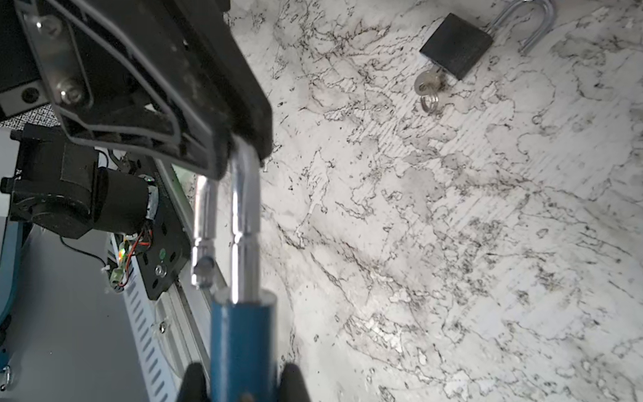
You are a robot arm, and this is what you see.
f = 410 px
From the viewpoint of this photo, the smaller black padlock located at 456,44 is 259 mm away.
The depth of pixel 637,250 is 206 mm.
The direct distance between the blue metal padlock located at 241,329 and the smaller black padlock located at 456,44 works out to 232 mm.
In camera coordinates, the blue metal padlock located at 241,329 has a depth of 78 mm.
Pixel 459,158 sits 258 mm from the camera.
